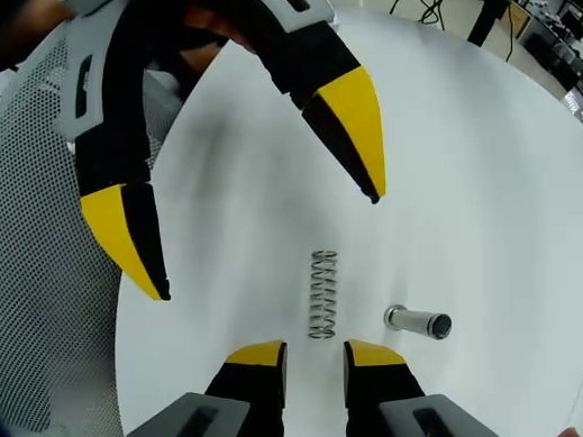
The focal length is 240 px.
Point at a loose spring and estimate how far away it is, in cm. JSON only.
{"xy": [322, 294], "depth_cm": 14.1}
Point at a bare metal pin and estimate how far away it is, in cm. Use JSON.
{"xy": [420, 324], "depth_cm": 9.3}
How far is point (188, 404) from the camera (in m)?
0.051
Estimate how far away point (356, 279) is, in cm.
14.4
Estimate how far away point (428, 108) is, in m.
0.179
